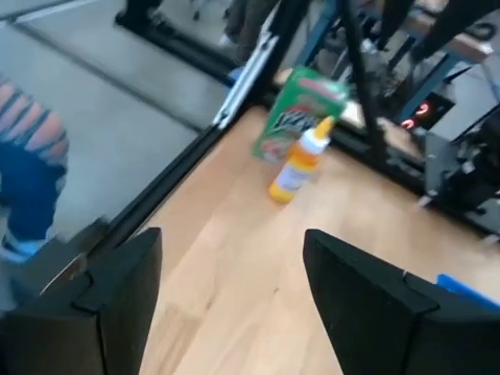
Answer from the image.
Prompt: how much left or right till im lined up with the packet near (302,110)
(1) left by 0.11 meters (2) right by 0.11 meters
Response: 2

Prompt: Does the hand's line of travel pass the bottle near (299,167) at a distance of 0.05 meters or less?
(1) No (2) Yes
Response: 1

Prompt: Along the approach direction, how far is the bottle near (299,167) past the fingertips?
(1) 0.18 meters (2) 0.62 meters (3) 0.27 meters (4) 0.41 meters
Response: 3

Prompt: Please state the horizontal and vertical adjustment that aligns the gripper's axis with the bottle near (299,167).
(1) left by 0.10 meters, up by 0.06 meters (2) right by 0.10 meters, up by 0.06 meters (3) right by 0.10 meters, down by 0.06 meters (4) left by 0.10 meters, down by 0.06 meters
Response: 3

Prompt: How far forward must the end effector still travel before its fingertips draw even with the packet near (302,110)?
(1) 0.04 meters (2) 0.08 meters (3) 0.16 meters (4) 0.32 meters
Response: 4

